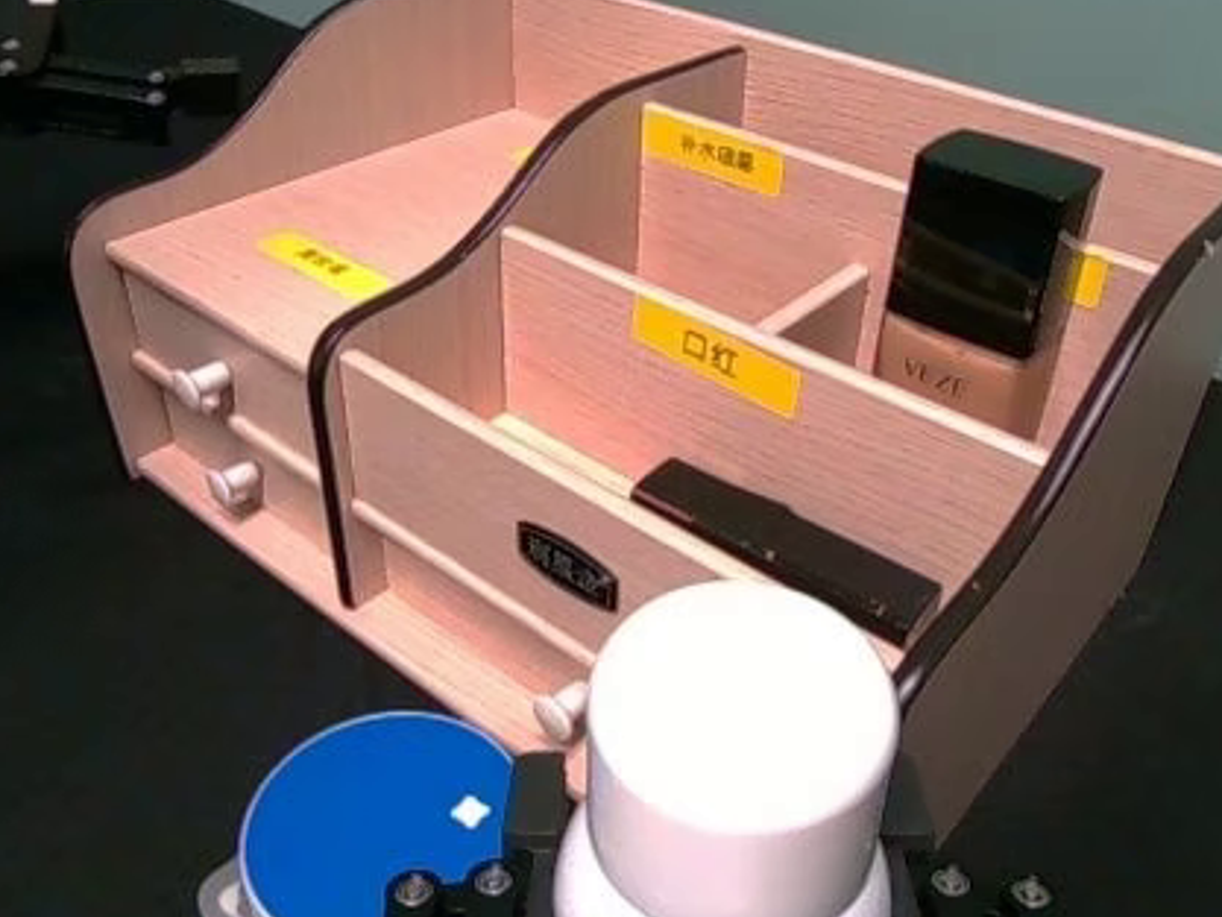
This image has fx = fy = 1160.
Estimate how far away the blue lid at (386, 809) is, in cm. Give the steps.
Physical size: about 5.1 cm
Opposite edges: (259, 902), (486, 736)
Size in pixels = sqrt((486 - 259)^2 + (902 - 736)^2) = 281 px
Depth = focal length * physical size / size in pixels = 1160 * 5.1 / 281 = 21.1 cm
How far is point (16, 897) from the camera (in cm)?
25.8
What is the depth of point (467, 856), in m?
0.210
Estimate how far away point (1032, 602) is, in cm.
24.6
